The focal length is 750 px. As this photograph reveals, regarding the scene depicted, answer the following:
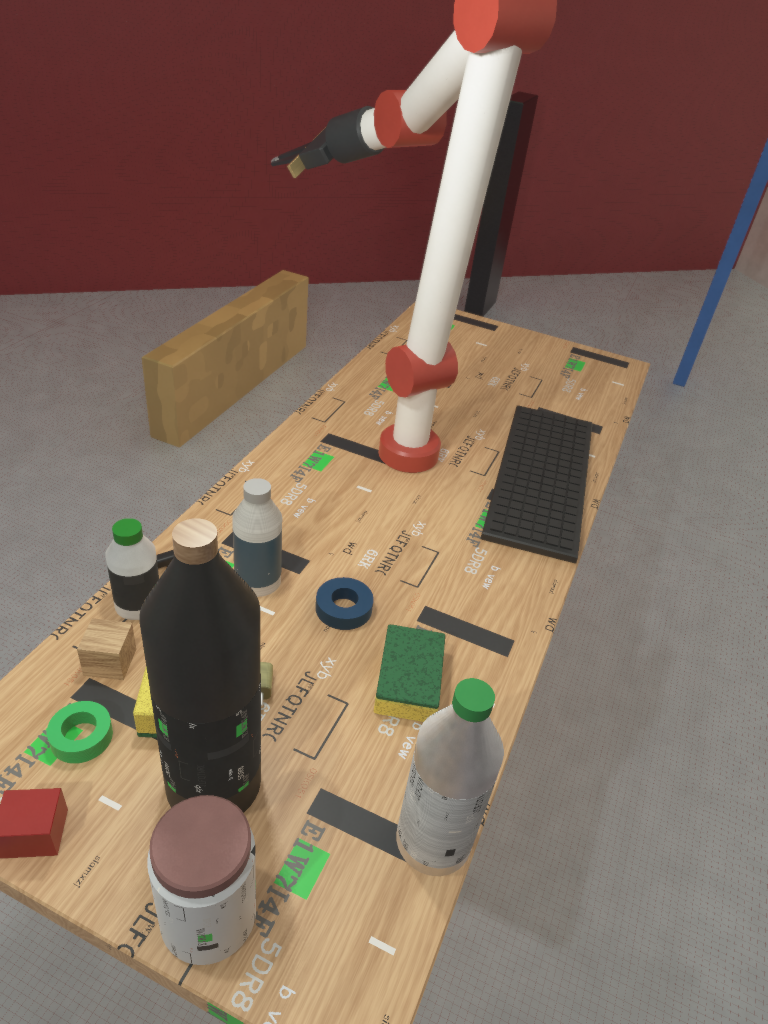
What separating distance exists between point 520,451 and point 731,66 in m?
2.947

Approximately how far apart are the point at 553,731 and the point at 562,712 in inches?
2.21

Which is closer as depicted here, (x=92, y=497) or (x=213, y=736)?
(x=213, y=736)

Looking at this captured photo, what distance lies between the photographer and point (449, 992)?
115.6 centimetres

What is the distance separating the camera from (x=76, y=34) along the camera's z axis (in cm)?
238.6

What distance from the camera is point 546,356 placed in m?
1.466

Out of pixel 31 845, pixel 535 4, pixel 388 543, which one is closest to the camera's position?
pixel 31 845

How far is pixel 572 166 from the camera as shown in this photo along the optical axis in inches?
126.53

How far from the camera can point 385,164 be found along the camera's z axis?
9.694ft

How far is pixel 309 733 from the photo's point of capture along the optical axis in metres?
0.760

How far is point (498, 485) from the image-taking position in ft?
3.598

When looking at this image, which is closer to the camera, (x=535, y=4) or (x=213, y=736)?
(x=213, y=736)

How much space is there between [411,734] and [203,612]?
0.331 meters

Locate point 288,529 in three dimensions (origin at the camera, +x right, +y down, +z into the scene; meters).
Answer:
(-0.126, 0.023, 0.996)

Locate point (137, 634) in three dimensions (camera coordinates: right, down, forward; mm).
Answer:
(-273, 136, 835)

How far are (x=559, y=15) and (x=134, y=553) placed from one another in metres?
2.919

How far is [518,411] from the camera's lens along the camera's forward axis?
4.153 feet
